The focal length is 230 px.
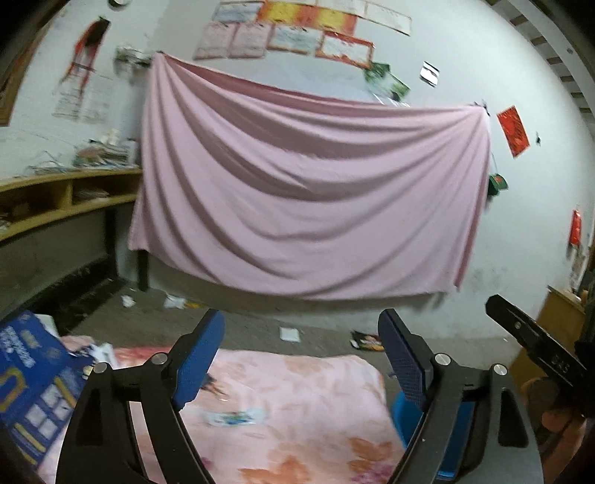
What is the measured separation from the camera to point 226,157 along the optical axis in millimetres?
911

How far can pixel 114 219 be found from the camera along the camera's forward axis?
1027 millimetres

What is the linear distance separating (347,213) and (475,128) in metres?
0.934

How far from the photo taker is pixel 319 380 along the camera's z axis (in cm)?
30.5

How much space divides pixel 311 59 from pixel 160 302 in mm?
1495

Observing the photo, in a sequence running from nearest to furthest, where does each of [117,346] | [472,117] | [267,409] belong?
[267,409], [117,346], [472,117]

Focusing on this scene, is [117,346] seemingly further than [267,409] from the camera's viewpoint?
Yes

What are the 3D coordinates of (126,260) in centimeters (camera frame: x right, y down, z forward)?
(-105.5, 5.8, 111.3)

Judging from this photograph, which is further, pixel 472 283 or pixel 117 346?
pixel 472 283

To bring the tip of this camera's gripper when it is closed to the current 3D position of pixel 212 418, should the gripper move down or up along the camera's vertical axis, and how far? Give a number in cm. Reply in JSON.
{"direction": "down", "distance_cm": 16.8}

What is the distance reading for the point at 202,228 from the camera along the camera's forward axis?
0.957 metres

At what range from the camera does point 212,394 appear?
246 mm

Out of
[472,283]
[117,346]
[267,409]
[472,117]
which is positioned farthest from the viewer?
[472,283]

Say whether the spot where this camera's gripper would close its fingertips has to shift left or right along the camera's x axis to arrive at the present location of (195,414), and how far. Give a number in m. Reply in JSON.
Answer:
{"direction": "left", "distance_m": 0.125}

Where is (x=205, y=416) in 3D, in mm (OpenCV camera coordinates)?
(-113, 201, 206)

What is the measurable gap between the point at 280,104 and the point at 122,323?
1.251 meters

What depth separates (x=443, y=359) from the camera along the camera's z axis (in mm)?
65

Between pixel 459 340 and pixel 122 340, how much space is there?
6.713ft

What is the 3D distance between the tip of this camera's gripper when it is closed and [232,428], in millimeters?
206

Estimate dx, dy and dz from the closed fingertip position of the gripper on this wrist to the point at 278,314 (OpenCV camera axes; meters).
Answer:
(-0.107, 0.313, 1.081)

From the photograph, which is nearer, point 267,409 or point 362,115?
point 267,409

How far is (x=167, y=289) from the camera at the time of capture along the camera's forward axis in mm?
1166

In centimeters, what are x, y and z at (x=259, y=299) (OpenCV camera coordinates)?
(-20.7, 25.5, 118.2)

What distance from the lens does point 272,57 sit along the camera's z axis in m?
0.813

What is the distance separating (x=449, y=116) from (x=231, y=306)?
5.192 ft

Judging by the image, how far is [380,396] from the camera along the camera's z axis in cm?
29.0

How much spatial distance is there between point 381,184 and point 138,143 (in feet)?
3.992
